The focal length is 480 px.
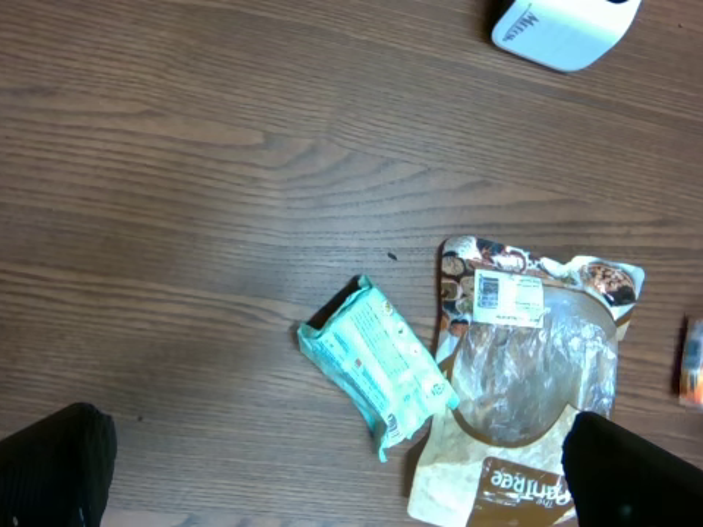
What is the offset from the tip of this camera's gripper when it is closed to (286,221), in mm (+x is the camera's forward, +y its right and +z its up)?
(261, -45, 65)

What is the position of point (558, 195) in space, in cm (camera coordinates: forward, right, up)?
(40.9, 17.6, 5.8)

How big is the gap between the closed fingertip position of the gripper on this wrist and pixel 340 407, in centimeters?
27.9

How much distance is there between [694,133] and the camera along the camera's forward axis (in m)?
0.443

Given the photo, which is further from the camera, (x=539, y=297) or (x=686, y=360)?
(x=686, y=360)

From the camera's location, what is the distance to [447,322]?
37.4cm

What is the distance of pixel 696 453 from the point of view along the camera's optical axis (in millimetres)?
438

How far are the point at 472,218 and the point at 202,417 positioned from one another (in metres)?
0.259

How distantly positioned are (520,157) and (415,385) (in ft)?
0.683

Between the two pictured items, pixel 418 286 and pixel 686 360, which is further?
pixel 686 360

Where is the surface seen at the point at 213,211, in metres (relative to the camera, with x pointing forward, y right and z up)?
(0.344, -0.101, 0.038)

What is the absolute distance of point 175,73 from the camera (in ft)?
1.113

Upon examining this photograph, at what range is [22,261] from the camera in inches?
12.39

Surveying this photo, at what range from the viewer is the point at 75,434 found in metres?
0.084

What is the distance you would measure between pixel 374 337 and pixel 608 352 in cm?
17.3

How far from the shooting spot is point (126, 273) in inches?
12.98

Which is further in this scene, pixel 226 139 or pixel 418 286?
pixel 418 286

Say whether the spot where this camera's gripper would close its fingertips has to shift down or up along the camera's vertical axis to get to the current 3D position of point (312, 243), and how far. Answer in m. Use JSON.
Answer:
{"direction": "up", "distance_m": 0.049}

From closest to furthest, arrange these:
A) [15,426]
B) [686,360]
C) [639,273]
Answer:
[15,426]
[639,273]
[686,360]

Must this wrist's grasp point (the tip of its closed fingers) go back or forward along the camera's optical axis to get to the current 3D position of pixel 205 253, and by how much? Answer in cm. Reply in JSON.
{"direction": "forward", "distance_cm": 24.7}

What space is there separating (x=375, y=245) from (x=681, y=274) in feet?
0.951

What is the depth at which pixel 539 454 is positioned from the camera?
13.49 inches

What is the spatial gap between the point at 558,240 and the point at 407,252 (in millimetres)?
136

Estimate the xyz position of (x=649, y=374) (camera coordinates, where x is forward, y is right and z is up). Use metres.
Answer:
(0.427, 0.265, -0.098)

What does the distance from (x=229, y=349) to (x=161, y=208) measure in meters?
0.112

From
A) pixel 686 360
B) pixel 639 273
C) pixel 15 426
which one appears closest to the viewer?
pixel 15 426

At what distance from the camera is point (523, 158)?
0.402m
